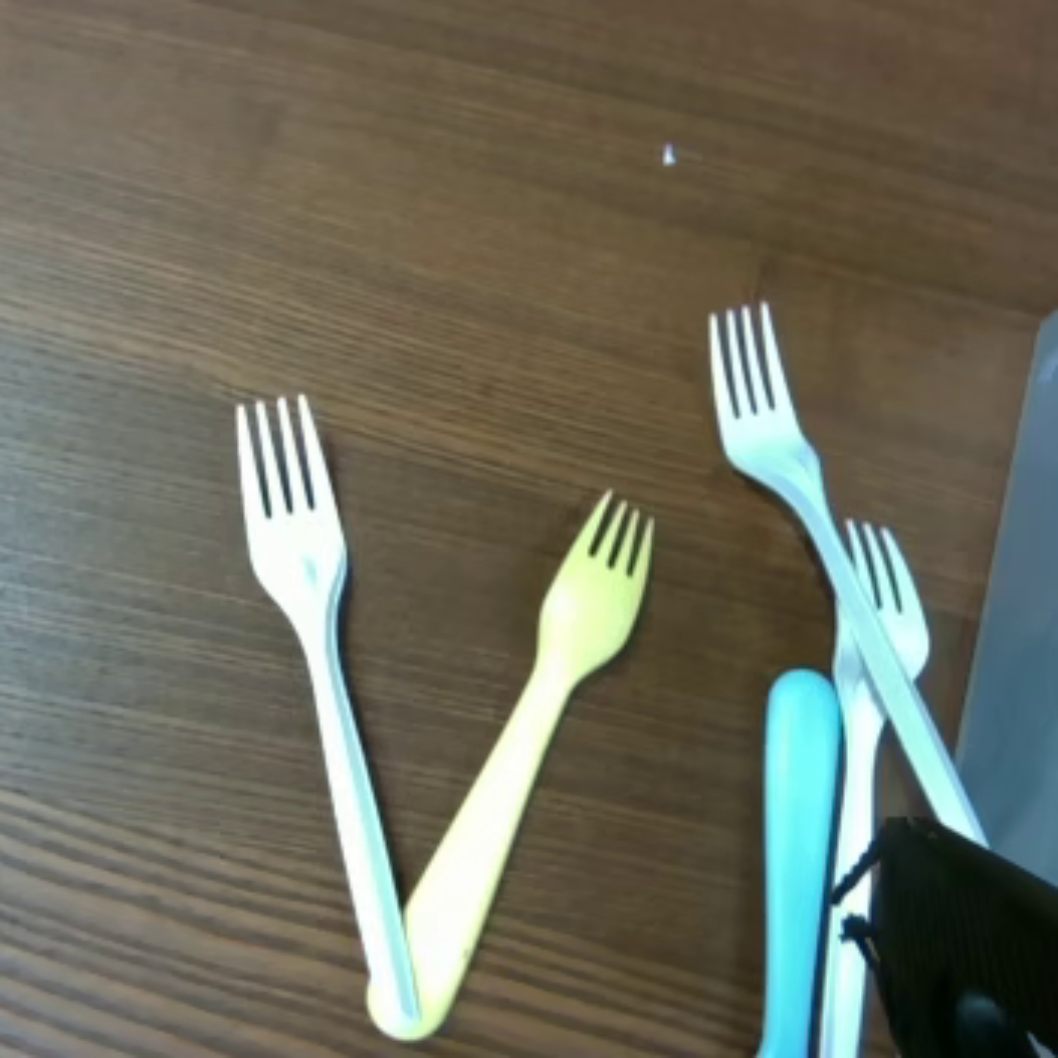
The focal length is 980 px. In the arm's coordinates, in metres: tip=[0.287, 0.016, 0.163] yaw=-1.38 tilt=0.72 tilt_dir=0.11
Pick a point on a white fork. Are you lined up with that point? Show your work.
White fork: pixel (324, 667)
Where the gripper would land if it went straight down: (366, 808)
Gap right in the image ~ -0.012 m
Gap up in the image ~ 0.036 m
Image right, in the arm's axes = (cos(yaw), sin(yaw)) = (cos(-1.38), sin(-1.38)) = (0.190, -0.982)
Image up, in the arm's axes = (-sin(yaw), cos(yaw)) = (0.982, 0.190)
Move = gap right * image right + gap up * image up = -0.012 * (0.190, -0.982) + 0.036 * (0.982, 0.190) = (0.033, 0.019) m
Target = tip + move = (0.287, 0.016) + (0.033, 0.019) = (0.320, 0.035) m
Distance to move = sqrt(0.033**2 + 0.019**2) = 0.038 m
Lined up (within 0.02 m)? 0.038 >= 0.02, so no
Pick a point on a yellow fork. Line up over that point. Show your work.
Yellow fork: pixel (535, 727)
Where the gripper would land if it went straight down: (366, 808)
Gap right in the image ~ 0.046 m
Gap up in the image ~ 0.021 m
Image right, in the arm's axes = (cos(yaw), sin(yaw)) = (cos(-1.38), sin(-1.38)) = (0.190, -0.982)
Image up, in the arm's axes = (-sin(yaw), cos(yaw)) = (0.982, 0.190)
Move = gap right * image right + gap up * image up = 0.046 * (0.190, -0.982) + 0.021 * (0.982, 0.190) = (0.029, -0.041) m
Target = tip + move = (0.287, 0.016) + (0.029, -0.041) = (0.316, -0.025) m
Distance to move = sqrt(0.029**2 + (-0.041)**2) = 0.050 m
Lined up before moving (within 0.02 m)? 0.050 >= 0.02, so no
